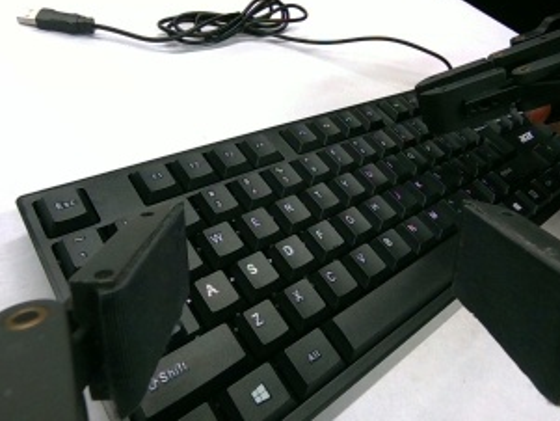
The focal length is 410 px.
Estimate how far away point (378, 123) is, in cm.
25.8
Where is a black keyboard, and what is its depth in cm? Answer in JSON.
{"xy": [324, 196], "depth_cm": 19.8}
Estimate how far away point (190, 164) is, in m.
0.188
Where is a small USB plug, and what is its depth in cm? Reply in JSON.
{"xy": [47, 19], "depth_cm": 26.5}
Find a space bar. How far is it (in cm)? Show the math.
Pixel: (367, 321)
Endpoints: (387, 282), (411, 313)
Span in the image = √((411 - 387)² + (313 - 282)²) = 39 px
Actual span ≈ 1.6 cm
Depth = focal length × actual span / span in the image = 410 × 1.6 / 39 = 16.8 cm
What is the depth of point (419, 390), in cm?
16.7
